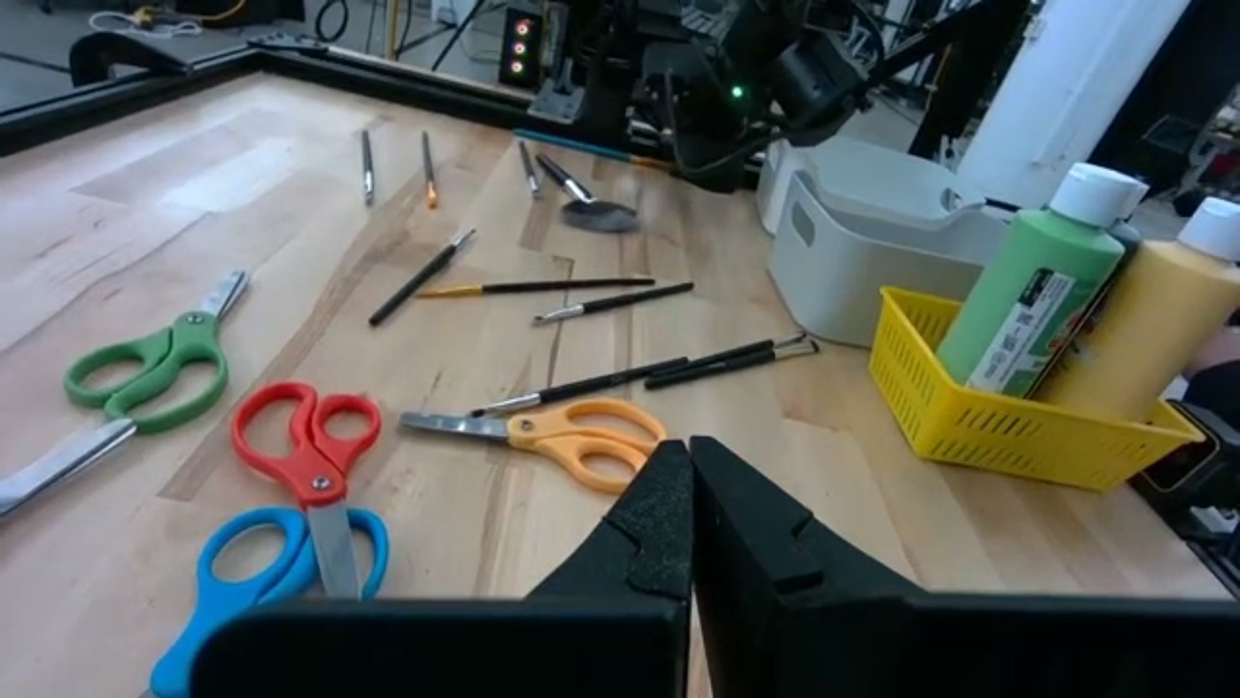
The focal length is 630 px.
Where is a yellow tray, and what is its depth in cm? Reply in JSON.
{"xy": [971, 427], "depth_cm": 33.0}
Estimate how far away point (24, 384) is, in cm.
25.1
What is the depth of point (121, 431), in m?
0.238
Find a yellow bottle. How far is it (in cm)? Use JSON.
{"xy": [1173, 299], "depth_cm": 29.8}
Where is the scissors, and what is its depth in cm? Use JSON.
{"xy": [549, 433], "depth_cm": 29.1}
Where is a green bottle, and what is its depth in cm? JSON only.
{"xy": [1043, 278], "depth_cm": 30.0}
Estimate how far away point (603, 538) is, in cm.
7.0
